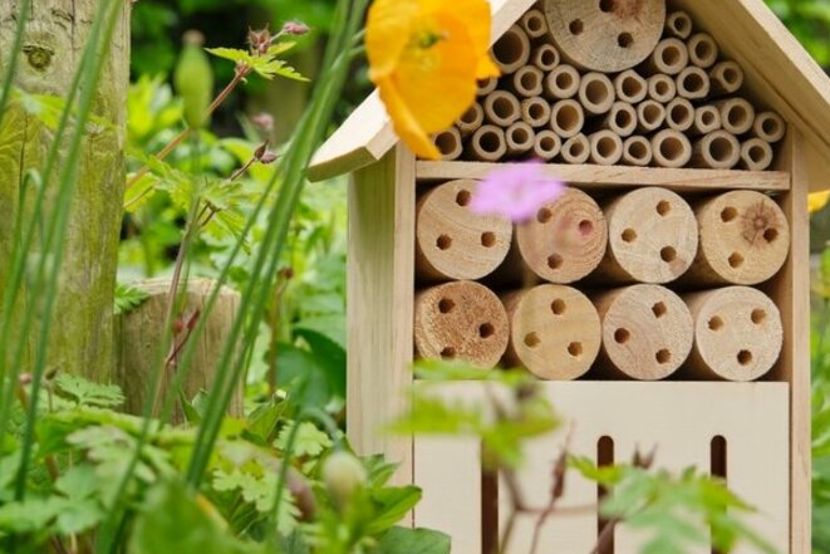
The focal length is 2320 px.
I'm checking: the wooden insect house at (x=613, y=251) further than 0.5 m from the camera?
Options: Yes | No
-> Yes
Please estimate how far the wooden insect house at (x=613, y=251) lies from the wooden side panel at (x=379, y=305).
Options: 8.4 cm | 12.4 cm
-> 8.4 cm
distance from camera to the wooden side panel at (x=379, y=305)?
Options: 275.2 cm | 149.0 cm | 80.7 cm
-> 80.7 cm
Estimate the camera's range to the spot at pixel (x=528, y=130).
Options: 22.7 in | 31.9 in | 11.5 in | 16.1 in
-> 31.9 in
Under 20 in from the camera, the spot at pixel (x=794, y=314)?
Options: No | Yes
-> No
